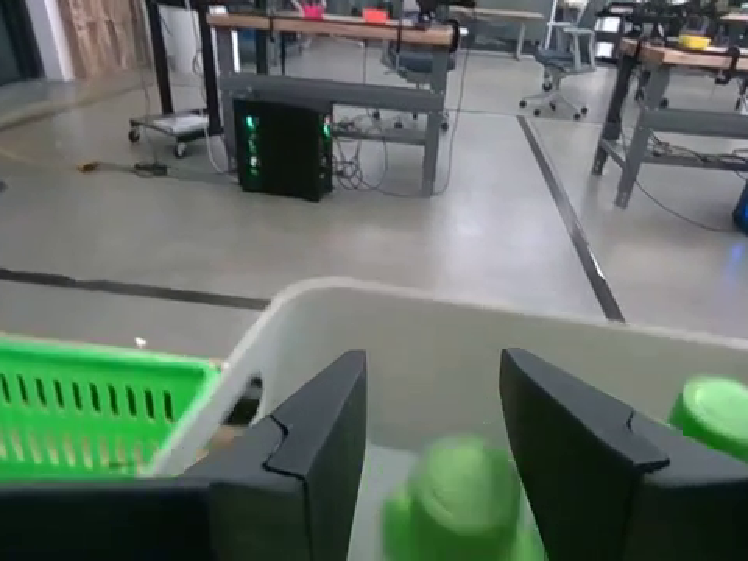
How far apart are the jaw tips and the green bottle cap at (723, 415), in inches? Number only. 2.7
